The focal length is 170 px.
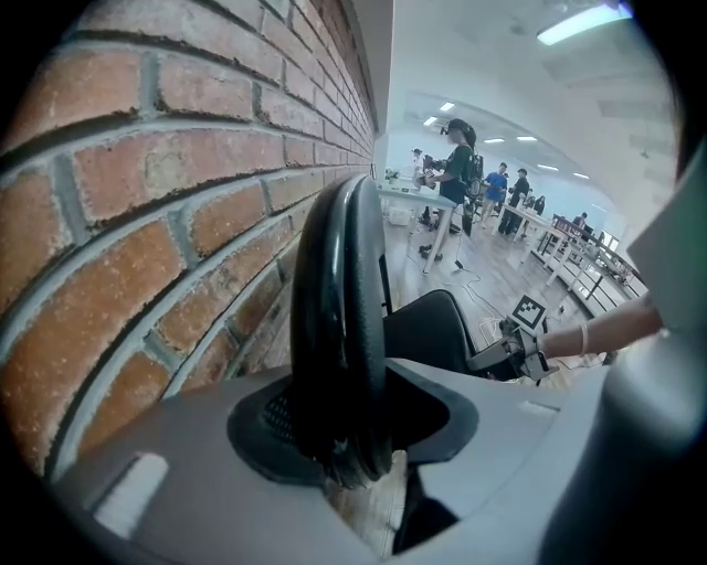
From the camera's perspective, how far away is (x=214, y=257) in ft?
0.420

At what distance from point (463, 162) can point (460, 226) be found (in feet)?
6.698

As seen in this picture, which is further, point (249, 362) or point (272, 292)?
point (272, 292)

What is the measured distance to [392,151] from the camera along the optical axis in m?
3.010

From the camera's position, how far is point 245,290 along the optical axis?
0.179 metres

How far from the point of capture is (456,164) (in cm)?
121.2

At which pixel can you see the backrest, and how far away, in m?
(338, 309), 0.078 m

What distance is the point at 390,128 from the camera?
1.780m

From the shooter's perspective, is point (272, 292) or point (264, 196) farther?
point (272, 292)

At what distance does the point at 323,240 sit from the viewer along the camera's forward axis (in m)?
0.080

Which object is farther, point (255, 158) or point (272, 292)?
point (272, 292)

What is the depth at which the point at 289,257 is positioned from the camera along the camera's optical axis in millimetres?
282

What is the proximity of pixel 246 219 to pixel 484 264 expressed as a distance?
9.167 ft

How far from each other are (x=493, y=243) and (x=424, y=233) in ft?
5.550

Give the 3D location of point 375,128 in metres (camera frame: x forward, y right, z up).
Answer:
(1.580, 0.234, 1.803)

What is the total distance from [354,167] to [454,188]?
1.195 meters

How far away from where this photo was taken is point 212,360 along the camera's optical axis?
129mm

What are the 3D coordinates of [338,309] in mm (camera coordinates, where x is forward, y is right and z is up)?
(78, -8, -14)
